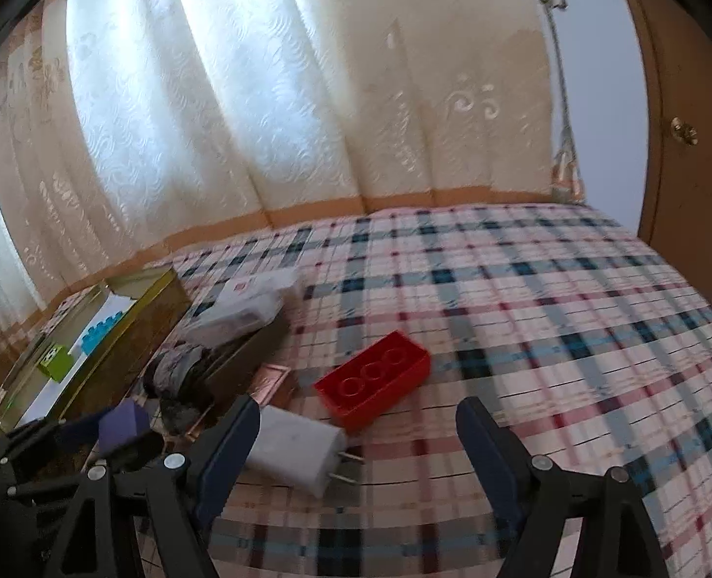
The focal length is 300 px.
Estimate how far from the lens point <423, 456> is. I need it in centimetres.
13.5 cm.

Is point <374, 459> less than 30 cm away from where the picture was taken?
Yes.

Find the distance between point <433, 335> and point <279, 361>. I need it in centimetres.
11.5 cm.

